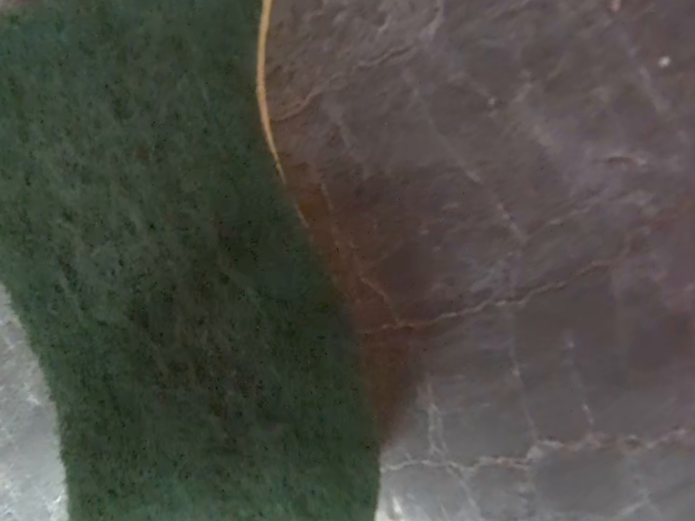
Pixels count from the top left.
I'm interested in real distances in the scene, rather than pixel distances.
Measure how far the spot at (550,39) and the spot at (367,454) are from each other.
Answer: Approximately 8.7 centimetres.
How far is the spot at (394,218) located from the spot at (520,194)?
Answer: Approximately 2.6 centimetres.
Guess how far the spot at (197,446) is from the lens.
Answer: Approximately 12.1 centimetres.
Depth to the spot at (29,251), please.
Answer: Approximately 12.0 centimetres.
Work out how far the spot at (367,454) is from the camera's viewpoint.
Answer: Approximately 12.3 centimetres.
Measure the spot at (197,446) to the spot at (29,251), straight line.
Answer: Approximately 5.1 centimetres.
